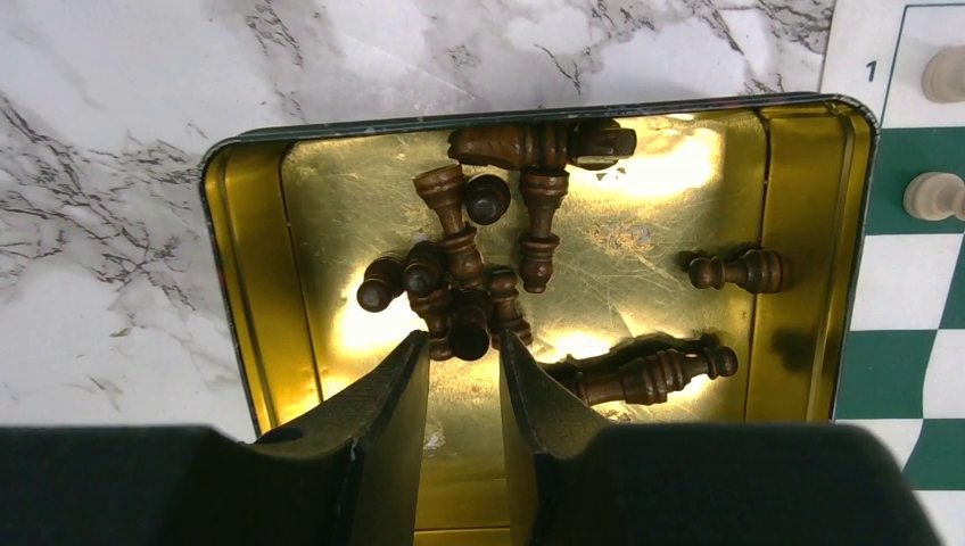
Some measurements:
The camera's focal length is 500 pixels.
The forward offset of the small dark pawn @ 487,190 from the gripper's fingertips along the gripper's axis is 3.7cm.
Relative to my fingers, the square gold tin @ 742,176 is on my right.
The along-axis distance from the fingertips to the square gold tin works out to 5.4cm.
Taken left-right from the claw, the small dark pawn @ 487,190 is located 0.8cm to the right.
